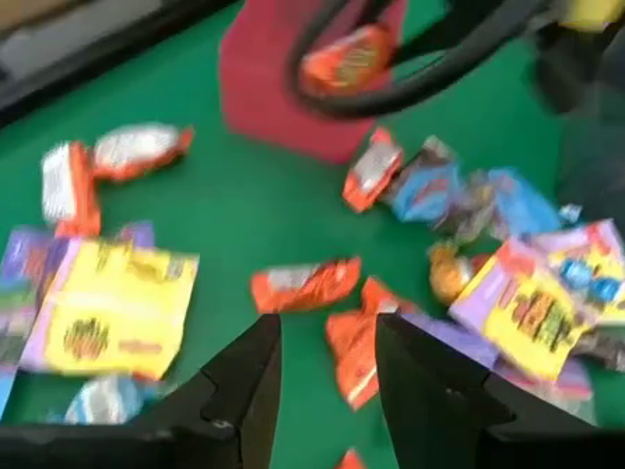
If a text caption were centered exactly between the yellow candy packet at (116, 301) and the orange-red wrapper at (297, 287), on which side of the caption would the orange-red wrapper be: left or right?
right
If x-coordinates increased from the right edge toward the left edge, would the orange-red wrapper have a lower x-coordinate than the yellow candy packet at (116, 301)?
yes
